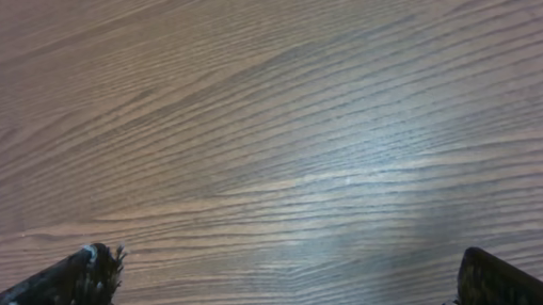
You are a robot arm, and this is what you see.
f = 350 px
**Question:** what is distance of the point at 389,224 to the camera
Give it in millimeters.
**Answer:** ~273 mm.

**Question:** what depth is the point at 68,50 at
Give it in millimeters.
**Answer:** ~408 mm.

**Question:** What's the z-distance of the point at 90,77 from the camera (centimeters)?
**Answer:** ~39.2 cm.

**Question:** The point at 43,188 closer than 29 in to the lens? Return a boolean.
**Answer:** True

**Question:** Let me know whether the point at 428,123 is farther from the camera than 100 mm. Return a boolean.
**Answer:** True

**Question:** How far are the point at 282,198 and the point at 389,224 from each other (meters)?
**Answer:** ~0.092 m.

